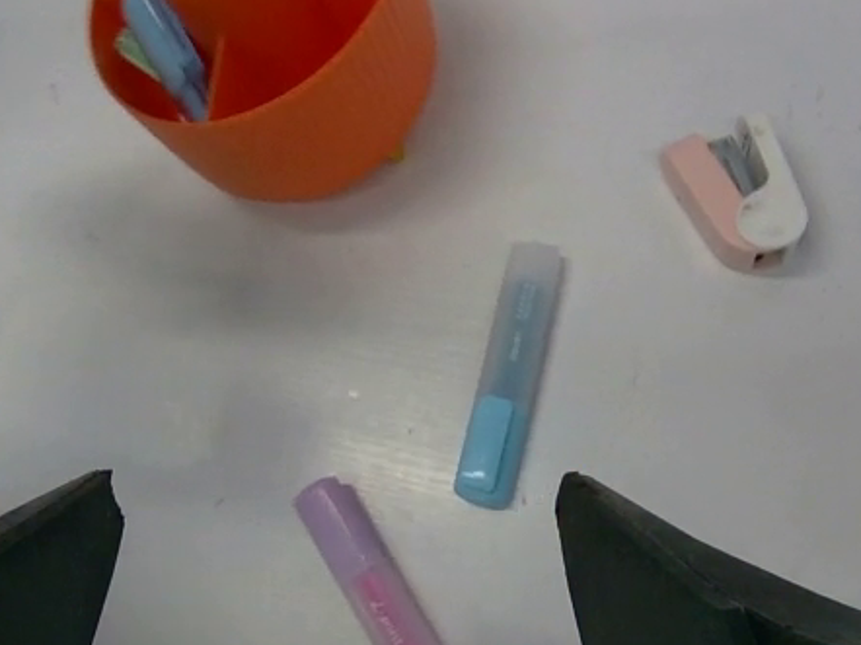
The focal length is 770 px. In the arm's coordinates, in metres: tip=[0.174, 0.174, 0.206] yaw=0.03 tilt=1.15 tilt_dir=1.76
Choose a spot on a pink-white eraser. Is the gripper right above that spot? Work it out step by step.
Pink-white eraser: at (739, 193)
Spot straight below the gripper: (508, 549)
Gap right in the picture ≈ 0.102 m
Gap up in the picture ≈ 0.138 m
Picture right, in the arm's axes = (cos(yaw), sin(yaw)) = (cos(0.03), sin(0.03)) = (1.000, 0.030)
Picture up, in the arm's axes = (-sin(yaw), cos(yaw)) = (-0.030, 1.000)
Move = gap right × picture right + gap up × picture up = 0.102 × (1.000, 0.030) + 0.138 × (-0.030, 1.000) = (0.098, 0.141) m
New position = tip + move = (0.174, 0.174) + (0.098, 0.141) = (0.272, 0.315) m
Distance to move = √(0.098² + 0.141²) = 0.172 m
Lined up (within 0.02 m)? 0.172 ≥ 0.02, so no
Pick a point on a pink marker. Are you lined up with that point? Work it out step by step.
Pink marker: at (384, 607)
Spot straight below the gripper: (508, 549)
Gap right in the picture ≈ -0.052 m
Gap up in the picture ≈ -0.024 m
Picture right, in the arm's axes = (cos(yaw), sin(yaw)) = (cos(0.03), sin(0.03)) = (1.000, 0.030)
Picture up, in the arm's axes = (-sin(yaw), cos(yaw)) = (-0.030, 1.000)
Move = gap right × picture right + gap up × picture up = -0.052 × (1.000, 0.030) + (-0.024) × (-0.030, 1.000) = (-0.051, -0.026) m
New position = tip + move = (0.174, 0.174) + (-0.051, -0.026) = (0.123, 0.148) m
Distance to move = √((-0.051)² + (-0.026)²) = 0.057 m
Lined up (within 0.02 m)? 0.057 ≥ 0.02, so no
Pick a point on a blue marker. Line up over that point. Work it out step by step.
Blue marker: at (509, 402)
Spot straight below the gripper: (508, 549)
Gap right in the picture ≈ 0.005 m
Gap up in the picture ≈ 0.061 m
Picture right, in the arm's axes = (cos(yaw), sin(yaw)) = (cos(0.03), sin(0.03)) = (1.000, 0.030)
Picture up, in the arm's axes = (-sin(yaw), cos(yaw)) = (-0.030, 1.000)
Move = gap right × picture right + gap up × picture up = 0.005 × (1.000, 0.030) + 0.061 × (-0.030, 1.000) = (0.003, 0.061) m
New position = tip + move = (0.174, 0.174) + (0.003, 0.061) = (0.177, 0.235) m
Distance to move = √(0.003² + 0.061²) = 0.061 m
Lined up before the move (within 0.02 m)? 0.061 ≥ 0.02, so no
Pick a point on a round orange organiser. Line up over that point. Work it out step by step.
Round orange organiser: at (330, 119)
Spot straight below the gripper: (508, 549)
Gap right in the picture ≈ -0.056 m
Gap up in the picture ≈ 0.173 m
Picture right, in the arm's axes = (cos(yaw), sin(yaw)) = (cos(0.03), sin(0.03)) = (1.000, 0.030)
Picture up, in the arm's axes = (-sin(yaw), cos(yaw)) = (-0.030, 1.000)
Move = gap right × picture right + gap up × picture up = -0.056 × (1.000, 0.030) + 0.173 × (-0.030, 1.000) = (-0.061, 0.171) m
New position = tip + move = (0.174, 0.174) + (-0.061, 0.171) = (0.113, 0.345) m
Distance to move = √((-0.061)² + 0.171²) = 0.182 m
Lined up before the move (within 0.02 m)? 0.182 ≥ 0.02, so no
